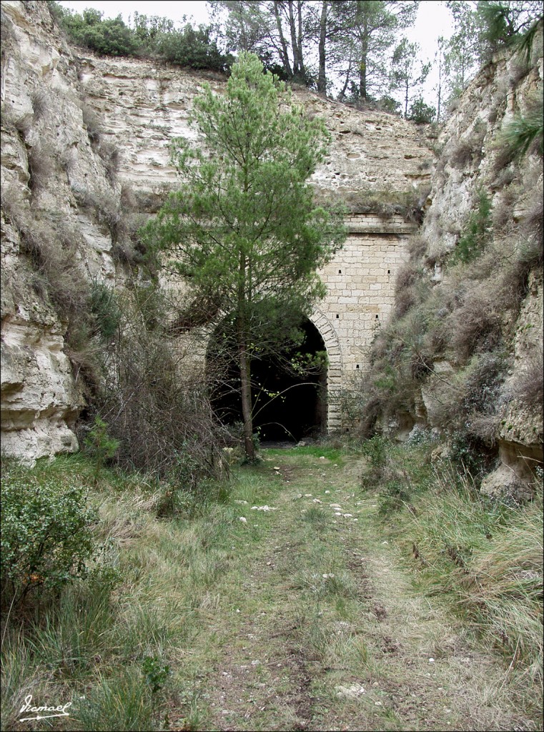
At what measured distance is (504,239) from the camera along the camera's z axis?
734 cm

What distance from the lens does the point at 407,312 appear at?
38.4 ft

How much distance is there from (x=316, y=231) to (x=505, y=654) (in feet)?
23.7

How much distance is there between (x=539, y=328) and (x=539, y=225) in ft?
3.94

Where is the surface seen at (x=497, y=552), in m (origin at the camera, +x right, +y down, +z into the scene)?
(1.50, 1.24, 3.54)

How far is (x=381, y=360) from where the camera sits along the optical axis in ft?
37.6

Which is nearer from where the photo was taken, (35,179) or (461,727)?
(461,727)

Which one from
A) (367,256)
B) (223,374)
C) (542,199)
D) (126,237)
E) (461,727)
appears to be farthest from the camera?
(367,256)

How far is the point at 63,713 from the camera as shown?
8.08 ft

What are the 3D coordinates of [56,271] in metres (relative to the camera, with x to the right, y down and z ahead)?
(-2.60, -1.14, 6.42)

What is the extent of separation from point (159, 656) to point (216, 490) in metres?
3.58

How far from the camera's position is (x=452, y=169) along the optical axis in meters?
11.7

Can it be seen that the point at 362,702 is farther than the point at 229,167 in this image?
No

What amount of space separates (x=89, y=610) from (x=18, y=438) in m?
2.48

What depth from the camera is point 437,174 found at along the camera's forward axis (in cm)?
1314

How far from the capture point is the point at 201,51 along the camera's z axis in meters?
16.0

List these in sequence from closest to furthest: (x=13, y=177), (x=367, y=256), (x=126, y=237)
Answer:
(x=13, y=177), (x=126, y=237), (x=367, y=256)

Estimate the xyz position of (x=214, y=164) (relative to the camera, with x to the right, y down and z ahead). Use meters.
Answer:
(-0.94, -3.29, 8.71)

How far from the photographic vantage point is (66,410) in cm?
589

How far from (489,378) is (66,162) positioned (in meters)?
8.33

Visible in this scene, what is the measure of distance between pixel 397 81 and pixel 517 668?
2282 cm

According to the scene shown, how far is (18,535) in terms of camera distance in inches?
113

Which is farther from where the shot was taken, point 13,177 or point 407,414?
point 407,414
